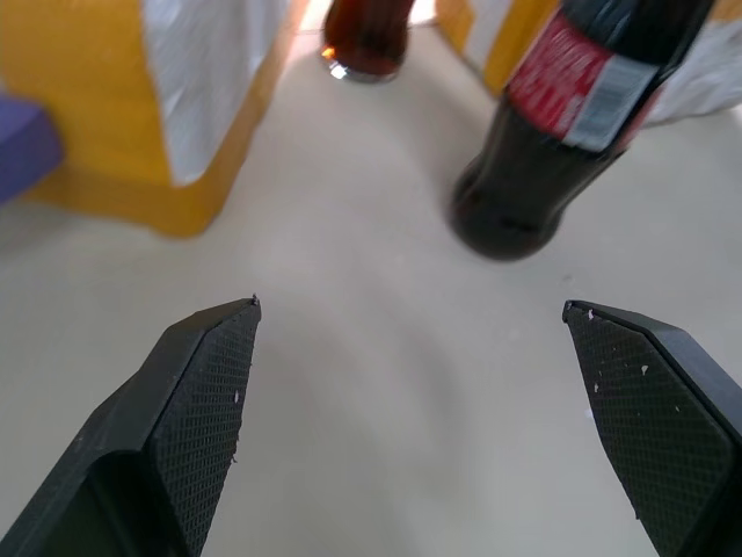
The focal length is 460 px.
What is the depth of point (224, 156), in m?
0.207
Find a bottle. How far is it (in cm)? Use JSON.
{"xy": [583, 89], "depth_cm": 15.4}
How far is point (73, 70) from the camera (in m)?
0.134
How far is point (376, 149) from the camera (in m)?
0.264
